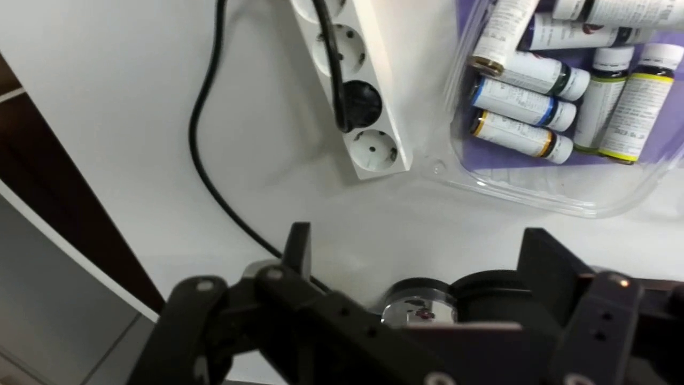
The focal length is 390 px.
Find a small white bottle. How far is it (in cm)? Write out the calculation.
Position in the image: (516, 133)
Edge pixels: (474, 123), (571, 152)
Size in the image = √((571 − 474)² + (152 − 123)²) = 101 px
True size ≈ 7.7 cm
Distance = focal length × true size ÷ size in the image = 390 × 7.7 ÷ 101 = 29.7 cm
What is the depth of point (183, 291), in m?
0.10
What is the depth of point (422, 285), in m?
0.45
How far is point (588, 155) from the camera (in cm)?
32.7
